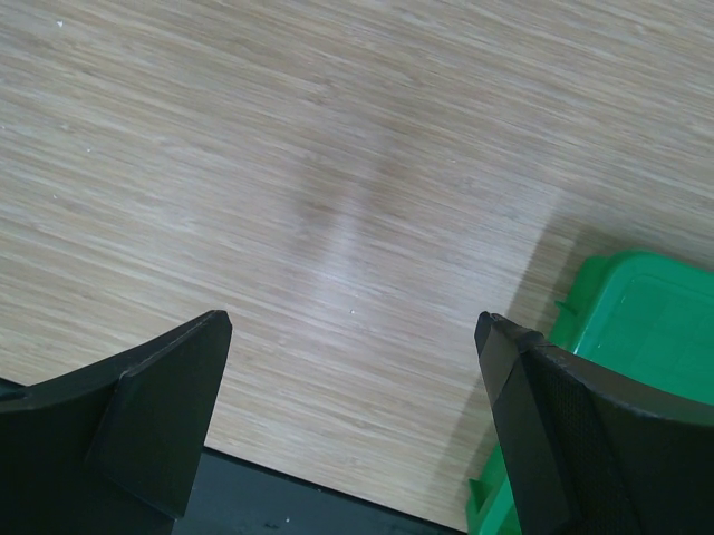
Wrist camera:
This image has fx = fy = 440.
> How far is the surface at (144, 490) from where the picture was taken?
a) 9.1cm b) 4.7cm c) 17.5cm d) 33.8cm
a
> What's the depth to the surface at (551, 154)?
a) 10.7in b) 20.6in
a
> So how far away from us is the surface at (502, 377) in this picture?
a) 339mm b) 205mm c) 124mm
c
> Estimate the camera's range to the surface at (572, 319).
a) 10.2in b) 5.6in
a
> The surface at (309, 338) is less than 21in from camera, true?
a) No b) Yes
b
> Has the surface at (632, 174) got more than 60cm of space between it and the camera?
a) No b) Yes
a
